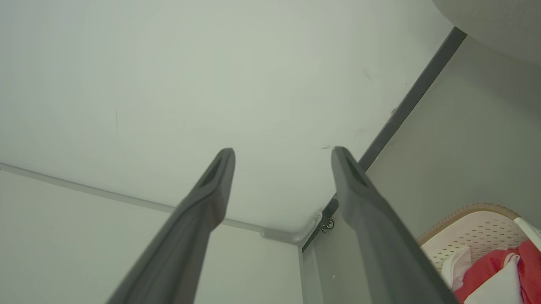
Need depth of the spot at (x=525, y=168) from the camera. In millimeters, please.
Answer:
428mm
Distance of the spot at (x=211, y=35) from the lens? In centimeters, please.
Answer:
65.6cm
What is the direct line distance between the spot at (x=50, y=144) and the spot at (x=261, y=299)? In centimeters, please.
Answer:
94.6cm
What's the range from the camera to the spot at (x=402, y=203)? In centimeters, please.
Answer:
68.7cm
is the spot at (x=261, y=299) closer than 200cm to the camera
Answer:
Yes
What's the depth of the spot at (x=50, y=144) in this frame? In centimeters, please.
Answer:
87.0cm
